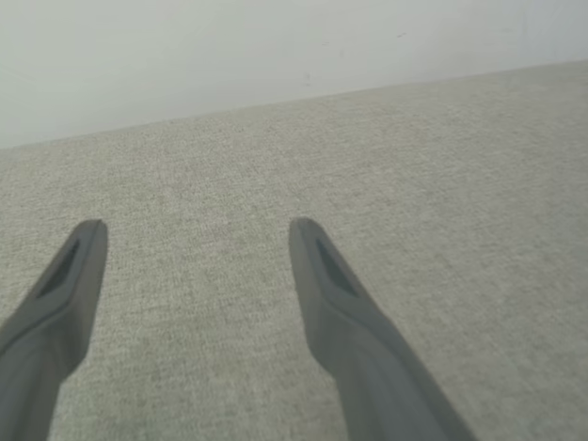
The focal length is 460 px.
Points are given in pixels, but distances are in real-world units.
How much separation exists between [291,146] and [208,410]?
16.1 centimetres

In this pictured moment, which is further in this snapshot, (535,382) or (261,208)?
(261,208)

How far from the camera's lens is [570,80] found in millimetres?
344

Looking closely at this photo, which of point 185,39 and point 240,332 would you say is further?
point 185,39

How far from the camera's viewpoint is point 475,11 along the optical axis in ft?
1.794

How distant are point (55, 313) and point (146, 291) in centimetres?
8.6

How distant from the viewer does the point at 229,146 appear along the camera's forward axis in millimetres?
257

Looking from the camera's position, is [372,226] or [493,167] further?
[493,167]

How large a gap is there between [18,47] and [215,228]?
353mm

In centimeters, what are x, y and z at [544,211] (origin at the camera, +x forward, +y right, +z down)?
(20.0, 9.9, -0.4)

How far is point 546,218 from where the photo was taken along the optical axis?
0.195 m

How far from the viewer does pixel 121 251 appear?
176 millimetres

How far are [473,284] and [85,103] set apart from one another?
41.9 centimetres

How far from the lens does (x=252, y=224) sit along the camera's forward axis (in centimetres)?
19.1

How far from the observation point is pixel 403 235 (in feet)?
0.610

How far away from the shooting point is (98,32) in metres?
0.414

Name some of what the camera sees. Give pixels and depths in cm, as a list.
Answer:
- pale wall [85,18]: 40.4 cm

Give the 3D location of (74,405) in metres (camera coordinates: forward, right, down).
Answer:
(0.122, -0.061, 0.053)
